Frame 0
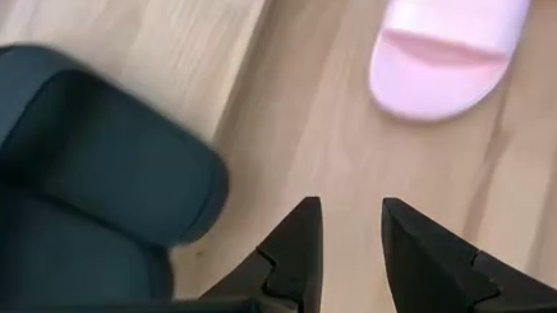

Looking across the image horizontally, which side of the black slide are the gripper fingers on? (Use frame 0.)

right

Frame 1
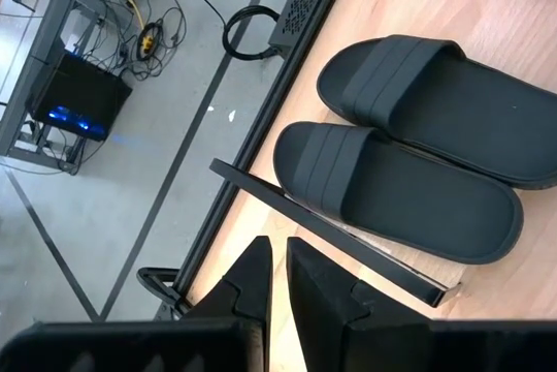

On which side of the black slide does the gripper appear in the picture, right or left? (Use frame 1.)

left

